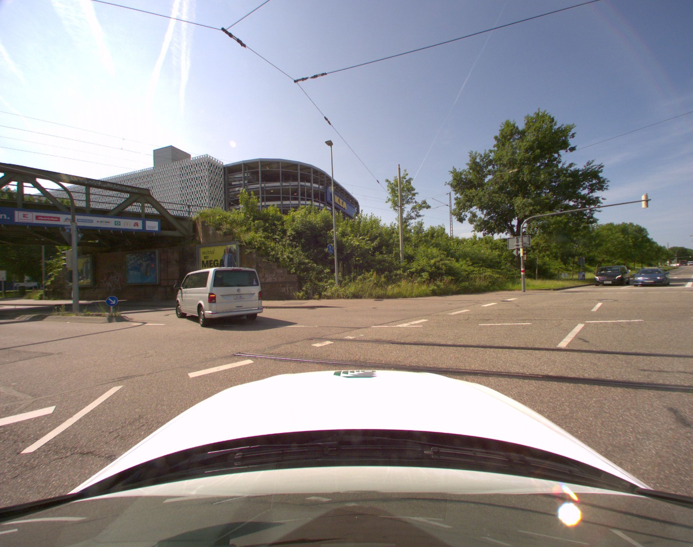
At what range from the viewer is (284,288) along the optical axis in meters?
17.4

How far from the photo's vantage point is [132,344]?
661 cm

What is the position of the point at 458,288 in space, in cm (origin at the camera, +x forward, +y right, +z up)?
(1806, 744, -116)

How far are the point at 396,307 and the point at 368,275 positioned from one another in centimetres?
519

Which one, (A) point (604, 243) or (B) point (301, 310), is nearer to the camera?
(B) point (301, 310)

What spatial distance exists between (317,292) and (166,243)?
15.4 m

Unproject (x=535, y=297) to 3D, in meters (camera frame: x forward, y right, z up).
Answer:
(14.92, 10.58, -1.44)

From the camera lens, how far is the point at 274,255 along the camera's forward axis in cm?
1818

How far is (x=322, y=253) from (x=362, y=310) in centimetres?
925

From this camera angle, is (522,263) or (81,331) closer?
(81,331)

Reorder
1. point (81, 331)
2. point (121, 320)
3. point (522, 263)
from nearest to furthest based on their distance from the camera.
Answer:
1. point (81, 331)
2. point (121, 320)
3. point (522, 263)

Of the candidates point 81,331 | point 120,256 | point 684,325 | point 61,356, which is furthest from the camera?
point 120,256

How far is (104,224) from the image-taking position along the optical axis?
1779 cm

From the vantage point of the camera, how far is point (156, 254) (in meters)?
20.8

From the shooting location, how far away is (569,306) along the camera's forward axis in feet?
34.4

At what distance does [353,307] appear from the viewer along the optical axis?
43.4ft

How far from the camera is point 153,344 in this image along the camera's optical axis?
6.51m

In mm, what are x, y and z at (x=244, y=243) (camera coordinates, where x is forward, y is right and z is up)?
(18580, -7656, 1997)

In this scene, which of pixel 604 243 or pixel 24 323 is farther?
pixel 604 243

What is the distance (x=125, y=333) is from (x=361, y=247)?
13821 mm

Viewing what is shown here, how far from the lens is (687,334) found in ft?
18.0

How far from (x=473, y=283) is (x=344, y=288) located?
9.57 meters

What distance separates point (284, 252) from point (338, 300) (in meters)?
6.19
